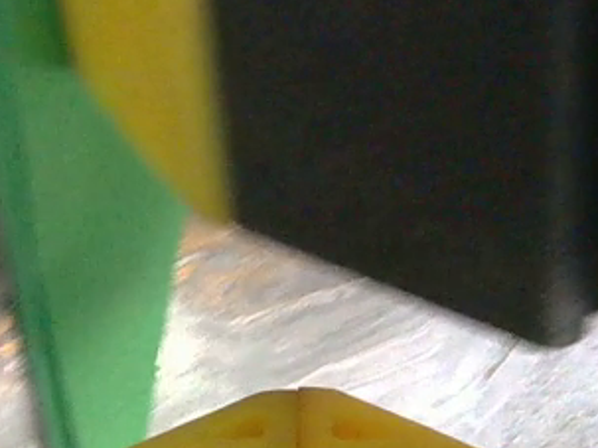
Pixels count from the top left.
For this photo, is the surface at (48, 34) or the surface at (364, 445) closer to the camera? Reply in plain English. -> Of the surface at (48, 34) and the surface at (364, 445), the one in front from the camera's view is the surface at (364, 445).
Which one's nearer, the surface at (168, 340) or the surface at (322, 340)? Reply in plain English. -> Out of the surface at (168, 340) and the surface at (322, 340), closest to the camera is the surface at (168, 340).
What's the camera's distance to the surface at (413, 314) (centimetres)? Reply in plain English. -> The range from the camera to the surface at (413, 314) is 17.0 centimeters.
Give me the depth of the surface at (107, 166). (in centimetres) Reply in plain English. -> The range from the camera to the surface at (107, 166) is 10.9 centimeters.
Under 10 centimeters from the camera, the surface at (383, 66)? True or false? -> true
How far apart are the surface at (322, 340) and the surface at (107, 166) in real space, point to point (centimetres)? Reply in plain English. -> Measured in 3D, the distance from the surface at (322, 340) to the surface at (107, 166) is 6.1 centimeters.
